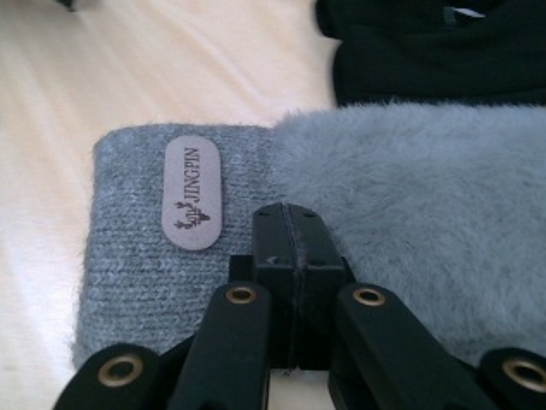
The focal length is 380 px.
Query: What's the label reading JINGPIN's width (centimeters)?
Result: 2.1
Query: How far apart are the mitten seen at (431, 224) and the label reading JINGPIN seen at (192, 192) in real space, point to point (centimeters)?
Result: 7.4
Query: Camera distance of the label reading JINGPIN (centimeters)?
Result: 12.3
